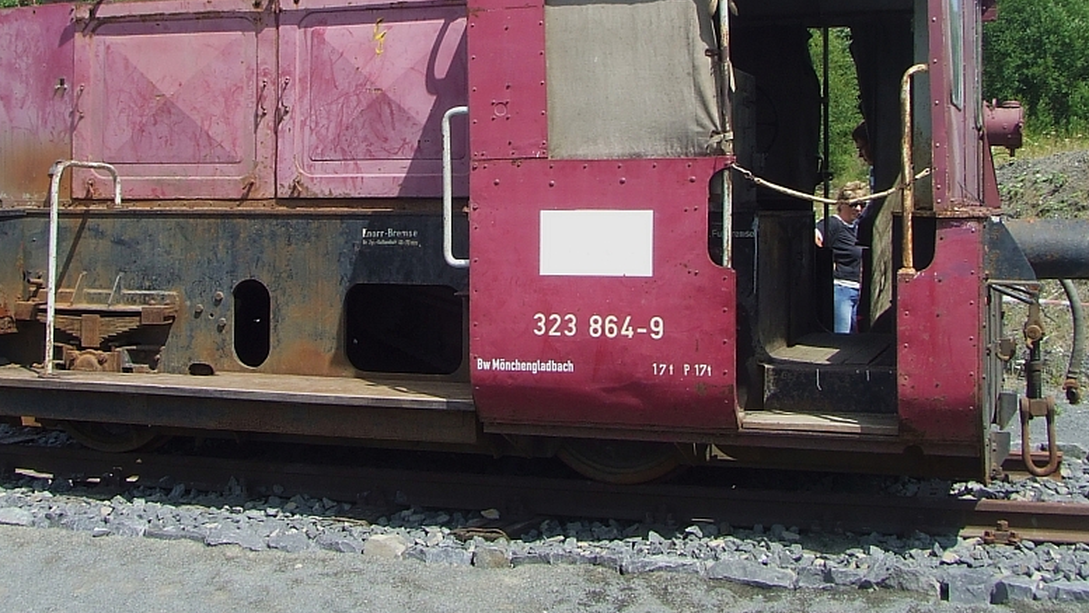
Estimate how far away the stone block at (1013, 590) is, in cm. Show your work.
Edge pixels: (992, 590), (1036, 588)
Physical span ~ 18.0 cm
Span in pixels = sqrt((1036 - 992)**2 + (590 - 588)**2) = 44 px
Focal length ~ 1210 px
Distance from the camera = focal length * physical span / span in pixels = 1210 * 18.0 / 44 = 495.0 cm
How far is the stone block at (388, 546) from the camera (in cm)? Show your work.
Edge pixels: (363, 546), (407, 546)
Physical span ~ 20.8 cm
Span in pixels = 407 - 363 = 44 px
Distance from the camera = focal length * physical span / span in pixels = 1210 * 20.8 / 44 = 572.0 cm
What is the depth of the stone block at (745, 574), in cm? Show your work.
Edge pixels: (708, 566), (795, 580)
Physical span ~ 38.0 cm
Span in pixels = sqrt((795 - 708)**2 + (580 - 566)**2) = 88 px
Distance from the camera = focal length * physical span / span in pixels = 1210 * 38.0 / 88 = 522.5 cm
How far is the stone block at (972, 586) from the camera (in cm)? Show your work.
Edge pixels: (943, 585), (994, 585)
Physical span ~ 21.0 cm
Span in pixels = 994 - 943 = 51 px
Distance from the camera = focal length * physical span / span in pixels = 1210 * 21.0 / 51 = 498.2 cm
